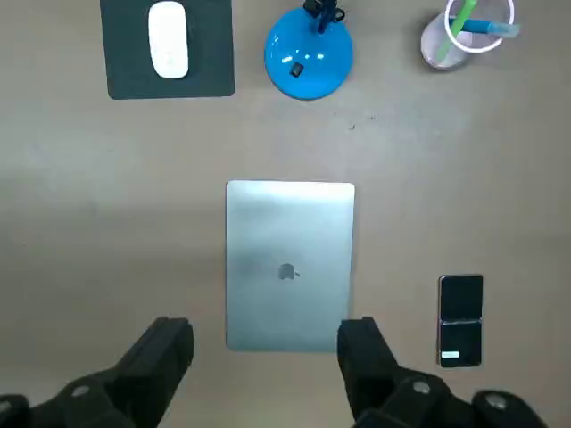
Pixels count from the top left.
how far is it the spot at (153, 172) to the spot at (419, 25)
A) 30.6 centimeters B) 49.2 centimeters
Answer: B) 49.2 centimeters
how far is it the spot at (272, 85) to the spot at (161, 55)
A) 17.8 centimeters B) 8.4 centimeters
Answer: A) 17.8 centimeters
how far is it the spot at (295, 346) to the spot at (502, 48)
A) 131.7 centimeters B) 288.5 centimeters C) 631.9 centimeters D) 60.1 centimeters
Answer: D) 60.1 centimeters
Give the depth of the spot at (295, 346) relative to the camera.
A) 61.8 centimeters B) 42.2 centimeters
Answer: A) 61.8 centimeters
